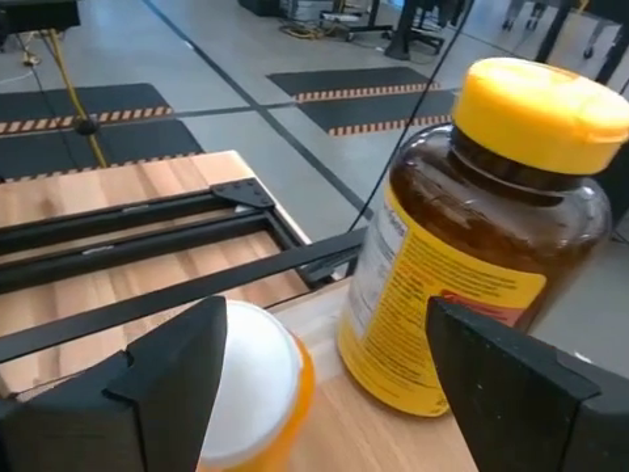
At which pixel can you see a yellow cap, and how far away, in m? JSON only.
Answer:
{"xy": [544, 116], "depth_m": 0.114}

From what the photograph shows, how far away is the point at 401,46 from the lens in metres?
4.231

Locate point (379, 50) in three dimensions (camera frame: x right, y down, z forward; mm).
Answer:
(652, -1880, 4343)

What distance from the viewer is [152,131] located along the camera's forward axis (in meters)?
2.390

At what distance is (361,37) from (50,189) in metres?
4.696

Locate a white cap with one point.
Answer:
(249, 380)

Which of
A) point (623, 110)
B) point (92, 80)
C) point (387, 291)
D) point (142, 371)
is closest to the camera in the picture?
point (142, 371)

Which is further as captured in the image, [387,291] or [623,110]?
[387,291]

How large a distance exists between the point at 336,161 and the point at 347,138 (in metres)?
0.323

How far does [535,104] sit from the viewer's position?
0.382 feet

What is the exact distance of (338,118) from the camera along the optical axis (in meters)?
2.927

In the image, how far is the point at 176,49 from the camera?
3475 millimetres

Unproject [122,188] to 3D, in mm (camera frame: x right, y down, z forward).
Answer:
(-241, -60, 519)

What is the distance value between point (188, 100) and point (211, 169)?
2440mm

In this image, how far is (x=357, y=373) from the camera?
7.33 inches

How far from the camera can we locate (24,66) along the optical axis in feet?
8.816

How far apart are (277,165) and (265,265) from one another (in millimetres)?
2177

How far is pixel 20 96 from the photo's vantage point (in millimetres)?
2374
